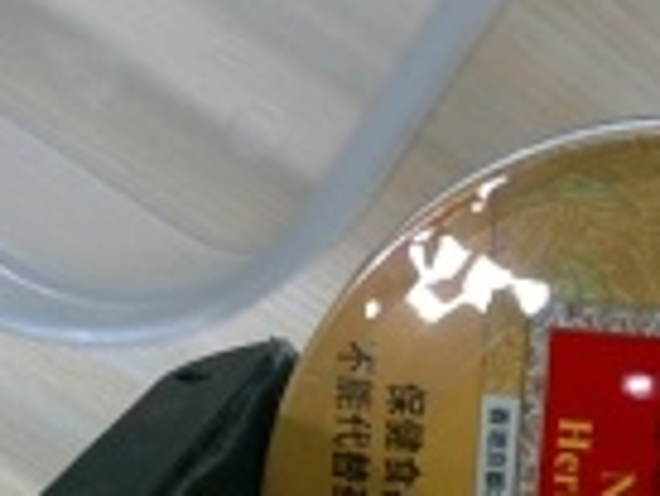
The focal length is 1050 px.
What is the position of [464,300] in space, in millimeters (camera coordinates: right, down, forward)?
(9, 3, 69)

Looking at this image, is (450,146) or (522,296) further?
(450,146)

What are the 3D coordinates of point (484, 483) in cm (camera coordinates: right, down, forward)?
(1.0, 1.6, 6.8)

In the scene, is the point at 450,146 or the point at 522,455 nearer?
the point at 522,455

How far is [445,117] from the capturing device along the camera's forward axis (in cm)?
23.3

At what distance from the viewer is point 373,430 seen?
0.231ft

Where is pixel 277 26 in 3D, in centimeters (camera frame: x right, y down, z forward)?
(-1.0, -4.7, 23.8)

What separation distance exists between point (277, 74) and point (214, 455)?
0.17 metres

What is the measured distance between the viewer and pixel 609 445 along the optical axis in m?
0.07

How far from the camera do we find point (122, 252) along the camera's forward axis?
0.799 feet

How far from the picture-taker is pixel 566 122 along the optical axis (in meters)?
0.23

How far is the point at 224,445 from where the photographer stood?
0.256 feet

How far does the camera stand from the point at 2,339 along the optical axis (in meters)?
0.25

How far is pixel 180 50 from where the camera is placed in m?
0.24

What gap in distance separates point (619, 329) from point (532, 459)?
1.0cm

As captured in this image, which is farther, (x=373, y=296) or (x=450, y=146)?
(x=450, y=146)

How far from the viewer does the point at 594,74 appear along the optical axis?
229 mm

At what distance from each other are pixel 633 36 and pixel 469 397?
17.8cm

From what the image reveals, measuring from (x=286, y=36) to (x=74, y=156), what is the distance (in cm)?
5.2

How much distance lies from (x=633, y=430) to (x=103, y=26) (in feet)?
0.65

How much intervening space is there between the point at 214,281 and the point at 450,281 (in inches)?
6.88
